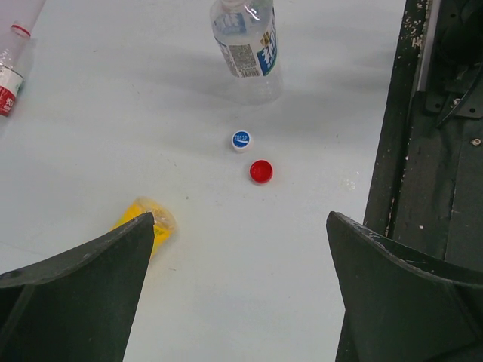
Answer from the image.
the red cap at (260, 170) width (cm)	3.2
